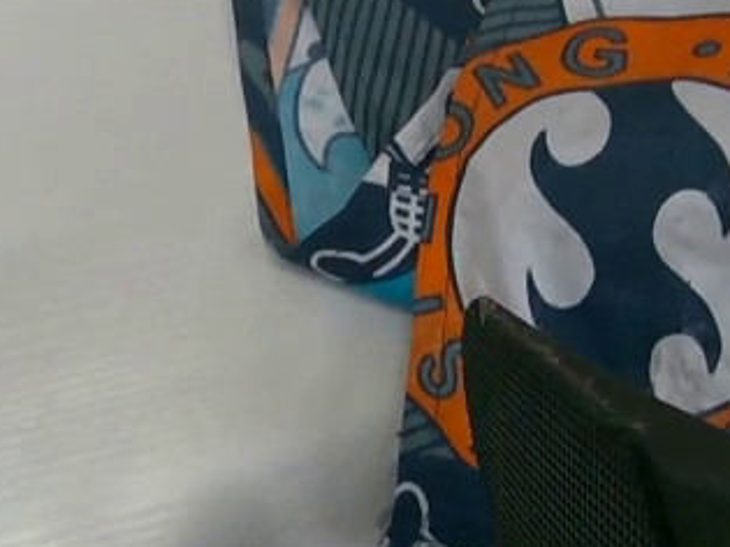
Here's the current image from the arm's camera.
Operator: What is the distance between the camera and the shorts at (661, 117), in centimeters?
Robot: 25.7
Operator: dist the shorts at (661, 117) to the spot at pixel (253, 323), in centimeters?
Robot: 13.4
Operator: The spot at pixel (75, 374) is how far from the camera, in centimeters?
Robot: 27.8
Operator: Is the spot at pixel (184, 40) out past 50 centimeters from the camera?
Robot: No
